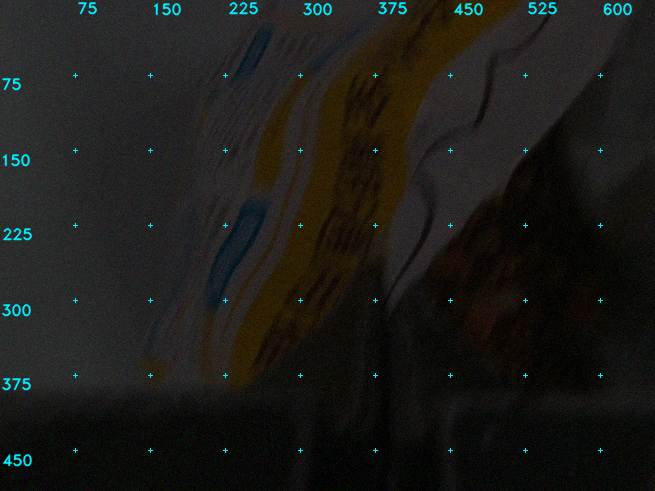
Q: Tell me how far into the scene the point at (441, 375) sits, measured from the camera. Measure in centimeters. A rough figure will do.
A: 8
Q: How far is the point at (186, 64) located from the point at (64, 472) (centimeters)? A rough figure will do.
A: 43
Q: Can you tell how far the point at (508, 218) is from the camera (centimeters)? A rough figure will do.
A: 38
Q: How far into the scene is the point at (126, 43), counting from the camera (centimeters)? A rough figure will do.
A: 44
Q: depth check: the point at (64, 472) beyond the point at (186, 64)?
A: No
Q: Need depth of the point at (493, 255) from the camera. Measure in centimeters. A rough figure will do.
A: 38
